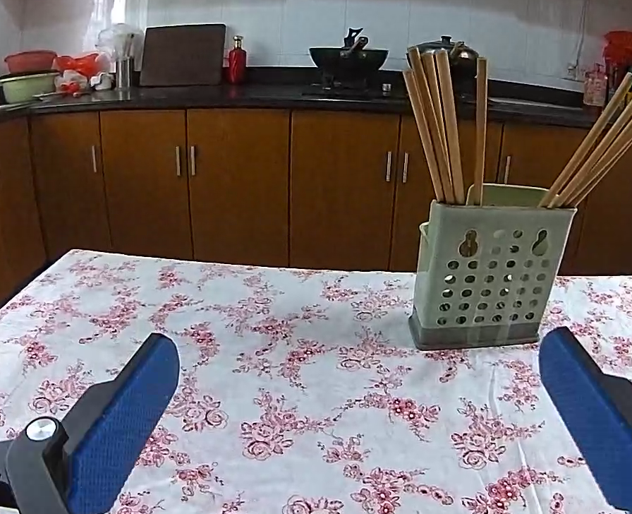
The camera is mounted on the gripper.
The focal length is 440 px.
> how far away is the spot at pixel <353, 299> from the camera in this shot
46.8cm
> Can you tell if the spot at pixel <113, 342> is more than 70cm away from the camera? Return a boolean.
false
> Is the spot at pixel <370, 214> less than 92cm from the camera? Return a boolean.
false
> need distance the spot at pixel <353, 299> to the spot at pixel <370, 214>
112.0cm
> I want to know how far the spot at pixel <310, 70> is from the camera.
187.7cm
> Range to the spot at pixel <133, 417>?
9.5cm
